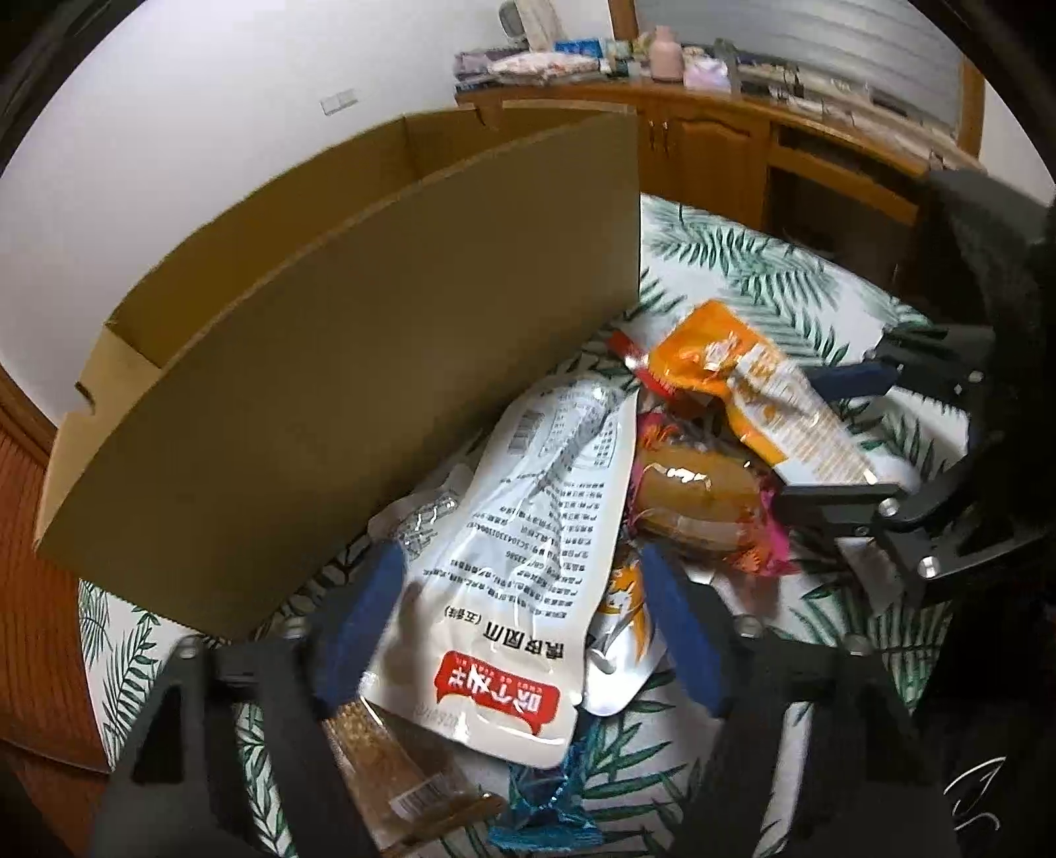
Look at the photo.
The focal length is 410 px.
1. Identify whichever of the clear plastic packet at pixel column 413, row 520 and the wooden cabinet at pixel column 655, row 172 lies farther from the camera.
The wooden cabinet
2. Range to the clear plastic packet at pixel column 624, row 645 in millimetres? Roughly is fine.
About 127 millimeters
